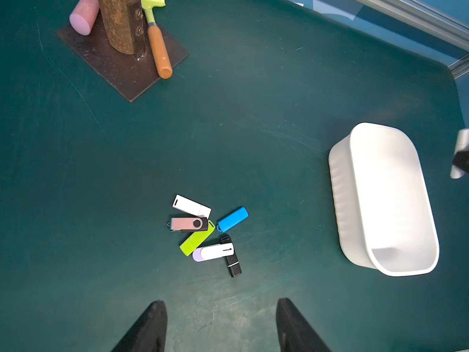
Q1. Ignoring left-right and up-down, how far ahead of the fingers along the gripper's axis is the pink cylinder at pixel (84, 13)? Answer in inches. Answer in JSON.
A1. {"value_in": 11.2}

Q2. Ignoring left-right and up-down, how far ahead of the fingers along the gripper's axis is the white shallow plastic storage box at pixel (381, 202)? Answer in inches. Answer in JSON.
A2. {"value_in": 10.9}

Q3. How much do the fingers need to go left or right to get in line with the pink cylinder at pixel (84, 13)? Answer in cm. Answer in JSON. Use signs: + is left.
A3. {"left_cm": 19.5}

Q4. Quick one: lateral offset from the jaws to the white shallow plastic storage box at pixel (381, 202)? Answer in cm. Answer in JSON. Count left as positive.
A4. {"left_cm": -32.2}

